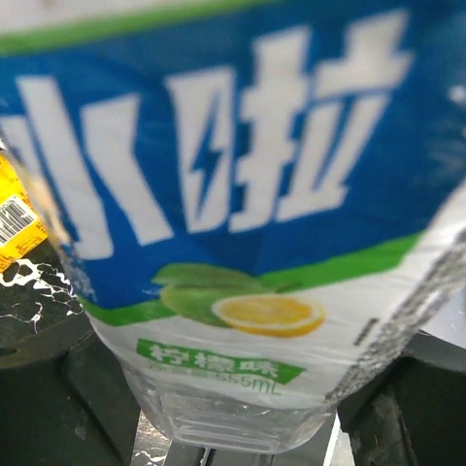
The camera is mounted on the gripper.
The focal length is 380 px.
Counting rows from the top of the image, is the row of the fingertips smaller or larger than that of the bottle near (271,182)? larger
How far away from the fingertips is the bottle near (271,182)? 104 millimeters
